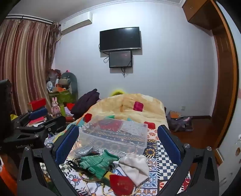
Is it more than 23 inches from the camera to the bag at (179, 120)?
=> yes
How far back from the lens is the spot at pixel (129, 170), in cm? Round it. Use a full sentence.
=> The distance from the camera to the spot at pixel (129, 170) is 22 centimetres.
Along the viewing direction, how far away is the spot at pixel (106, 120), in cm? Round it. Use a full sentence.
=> From the viewpoint of this photo, the spot at pixel (106, 120) is 50 centimetres away.
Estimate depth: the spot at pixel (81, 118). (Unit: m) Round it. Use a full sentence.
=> Measured from the camera, the spot at pixel (81, 118) is 0.78 metres away.
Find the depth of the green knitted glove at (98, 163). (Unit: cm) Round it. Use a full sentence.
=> The z-distance from the camera to the green knitted glove at (98, 163) is 20 centimetres.
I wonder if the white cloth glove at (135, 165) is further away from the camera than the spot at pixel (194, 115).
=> no
